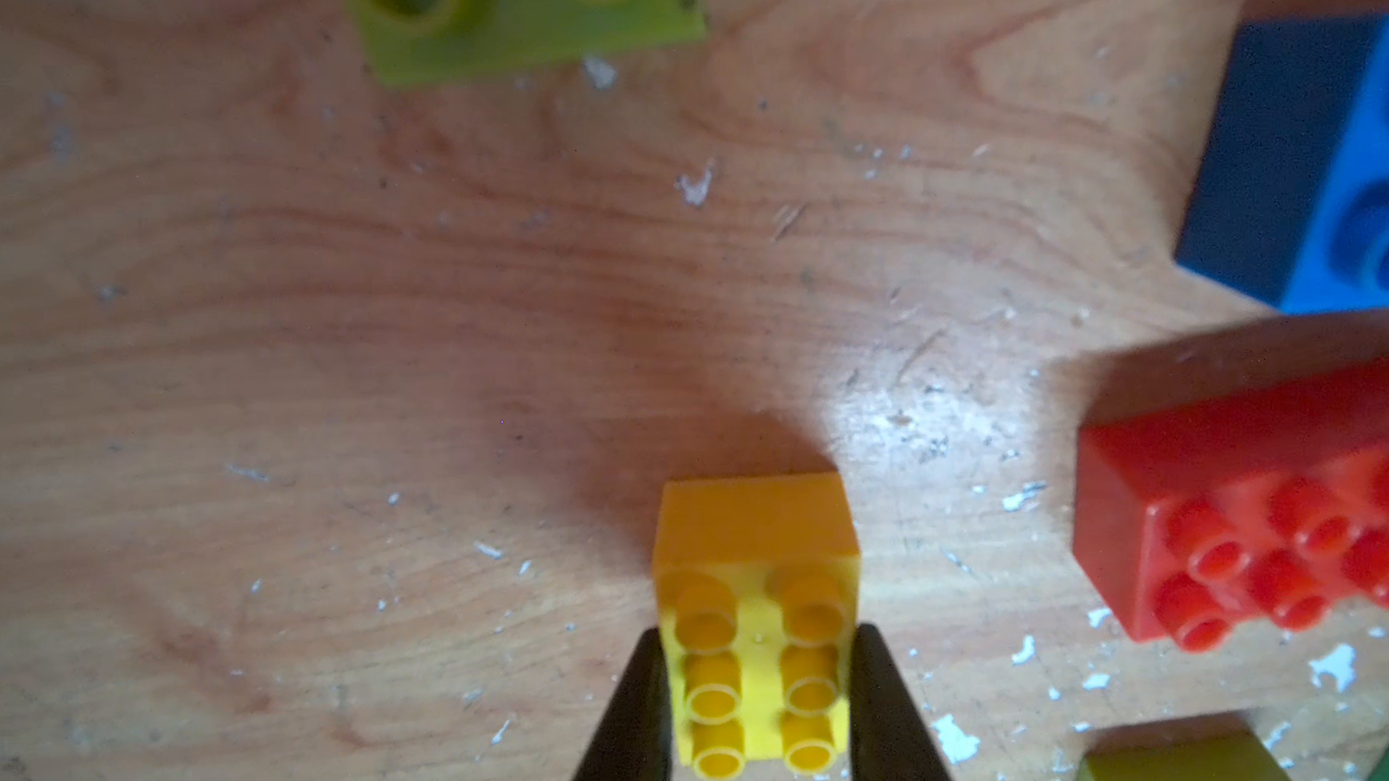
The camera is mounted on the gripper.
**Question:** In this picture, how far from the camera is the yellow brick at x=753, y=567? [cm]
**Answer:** 8.0 cm

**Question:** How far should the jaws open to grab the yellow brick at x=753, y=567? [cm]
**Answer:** 3.0 cm

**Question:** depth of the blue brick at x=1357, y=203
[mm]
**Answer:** 63 mm

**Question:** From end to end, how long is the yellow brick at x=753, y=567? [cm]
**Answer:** 4.8 cm

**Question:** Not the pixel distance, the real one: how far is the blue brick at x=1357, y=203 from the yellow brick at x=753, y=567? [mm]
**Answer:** 87 mm

